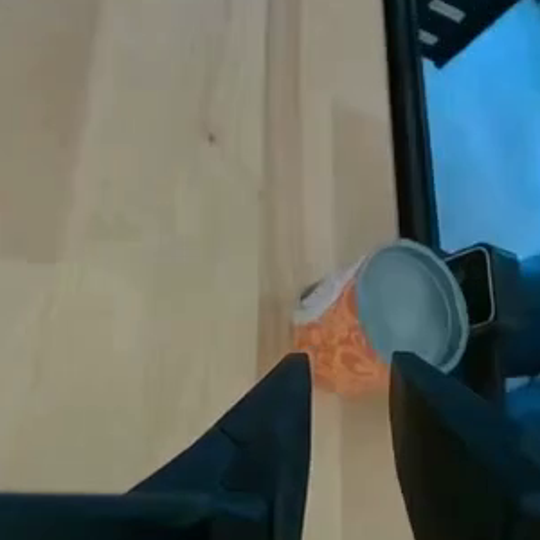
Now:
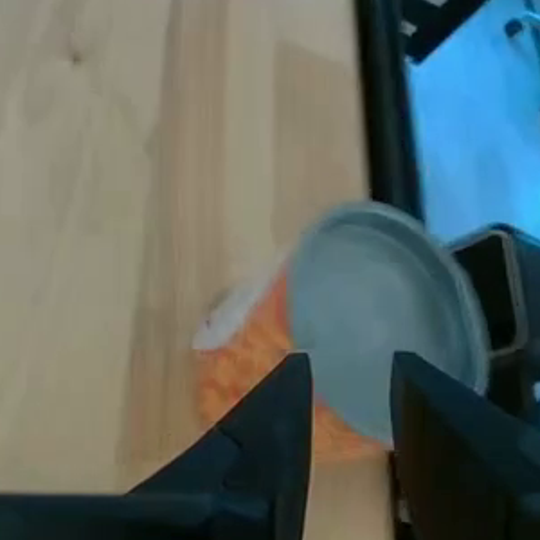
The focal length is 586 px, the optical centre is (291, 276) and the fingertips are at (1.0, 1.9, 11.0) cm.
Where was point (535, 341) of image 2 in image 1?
[500, 320]
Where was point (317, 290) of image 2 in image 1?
[371, 293]
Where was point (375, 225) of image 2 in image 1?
[405, 252]
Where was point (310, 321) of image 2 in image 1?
[367, 311]
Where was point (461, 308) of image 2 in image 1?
[452, 303]
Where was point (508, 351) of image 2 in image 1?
[483, 324]
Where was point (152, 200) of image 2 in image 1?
[262, 229]
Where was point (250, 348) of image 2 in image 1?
[334, 325]
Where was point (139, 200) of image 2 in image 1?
[255, 230]
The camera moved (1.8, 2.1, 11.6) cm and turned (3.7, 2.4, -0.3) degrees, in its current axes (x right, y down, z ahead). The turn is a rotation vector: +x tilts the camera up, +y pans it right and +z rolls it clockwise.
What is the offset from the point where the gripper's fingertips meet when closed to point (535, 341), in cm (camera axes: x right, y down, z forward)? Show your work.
Same point in image 1: (500, 320)
Lens distortion: small
Without the rotation = (500, 320) rotated by (-3.7, -2.4, 0.3) degrees = (474, 358)
Disparity in x = 474 − 535 = -61 px
Pixels from centre = 474 − 291 = 183 px
Depth = (focal length × move right − pixels from centre × move ahead) / disparity = (586 × 1.8 − 183 × 11.6) / (-61) = (1054.8 − 2122.8) / (-61) = -1068 / (-61) = 17.5 cm
Right of the camera = (x − centre x) × depth / focal length = (535 − 291) × 17.5 / 586 = 7.3 cm
Down from the camera = (y − centre y) × depth / focal length = (341 − 276) × 17.5 / 586 = 1.9 cm
From the fingertips = (right, down, depth) − fingertips = (7.3, 1.9, 17.5) − (1.0, 1.9, 11.0) = (6.3, 0.0, 6.5) cm
Would closing now pinch that exact spot? no
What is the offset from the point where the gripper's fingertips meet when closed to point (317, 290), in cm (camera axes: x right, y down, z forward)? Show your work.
Same point in image 1: (371, 293)
Lens distortion: small
Without the rotation = (371, 293) rotated by (-3.7, -2.4, 0.3) degrees = (346, 331)
Disparity in y = 331 − 290 = 41 px
Pixels from centre = 331 − 276 = 55 px
Depth = (focal length × move down − pixels from centre × move ahead) / disparity = (586 × 2.1 − 55 × 11.6) / 41 = (1230.6 − 638) / 41 = 592.6 / 41 = 14.5 cm
Right of the camera = (x − centre x) × depth / focal length = (317 − 291) × 14.5 / 586 = 0.6 cm
Down from the camera = (y − centre y) × depth / focal length = (290 − 276) × 14.5 / 586 = 0.3 cm
From the fingertips = (right, down, depth) − fingertips = (0.6, 0.3, 14.5) − (1.0, 1.9, 11.0) = (-0.4, -1.6, 3.5) cm
Would closing now pinch that exact spot? no
